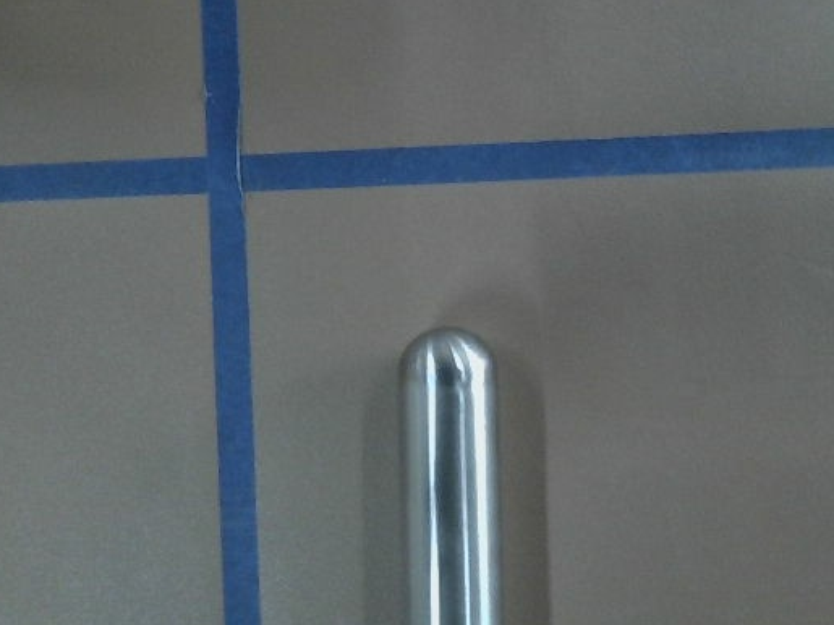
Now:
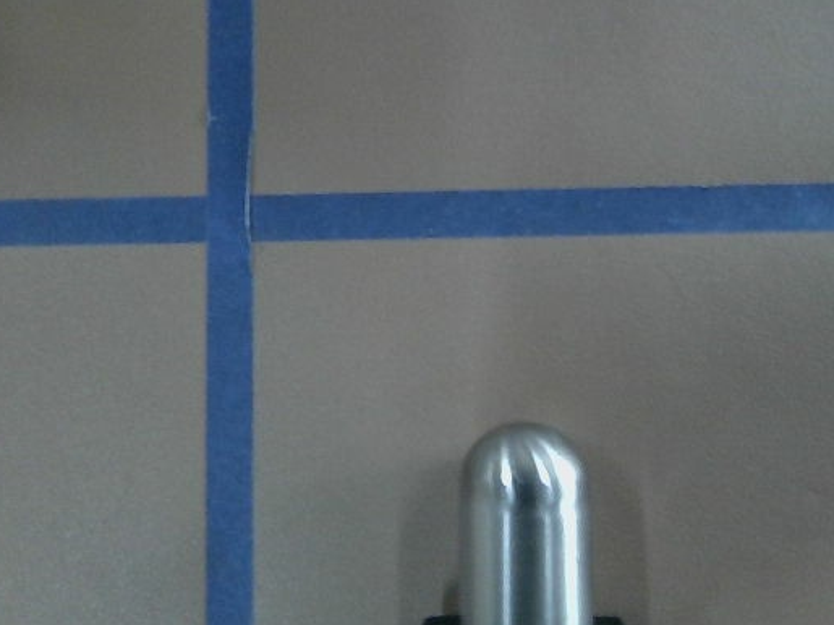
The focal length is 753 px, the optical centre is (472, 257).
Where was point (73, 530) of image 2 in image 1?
[115, 419]
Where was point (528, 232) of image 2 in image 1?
[460, 179]
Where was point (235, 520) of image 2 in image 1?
[238, 409]
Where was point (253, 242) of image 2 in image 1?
[244, 192]
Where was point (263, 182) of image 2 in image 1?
[250, 144]
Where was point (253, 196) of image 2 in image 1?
[243, 156]
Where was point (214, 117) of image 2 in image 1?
[210, 94]
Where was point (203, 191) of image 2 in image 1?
[203, 153]
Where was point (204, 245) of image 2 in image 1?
[206, 195]
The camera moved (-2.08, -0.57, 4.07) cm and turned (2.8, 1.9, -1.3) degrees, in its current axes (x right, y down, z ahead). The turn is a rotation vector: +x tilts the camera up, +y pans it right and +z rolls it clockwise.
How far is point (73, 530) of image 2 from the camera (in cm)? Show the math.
In image 1: (115, 419)
Lens distortion: small
Without the rotation = (115, 419) rotated by (-2.8, -1.9, 1.3) degrees = (75, 452)
Parallax in y = 452 − 530 = -78 px
Pixels from centre = 452 − 257 = 195 px
Depth = (focal length × move down − pixels from centre × move ahead) ÷ parallax = (753 × (-0.57) − 195 × 4.07) ÷ (-78) = (-429.21 − 793.65) ÷ (-78) = -1222.86 ÷ (-78) = 15.7 cm
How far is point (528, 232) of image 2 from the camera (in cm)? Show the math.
In image 1: (460, 179)
Lens distortion: small
Without the rotation = (460, 179) rotated by (-2.8, -1.9, 1.3) degrees = (436, 215)
Parallax in x = 436 − 528 = -92 px
Pixels from centre = 436 − 472 = -36 px
Depth = (focal length × move right − pixels from centre × move ahead) ÷ parallax = (753 × (-2.08) − (-36) × 4.07) ÷ (-92) = (-1566.24 − (-146.52)) ÷ (-92) = -1419.72 ÷ (-92) = 15.4 cm
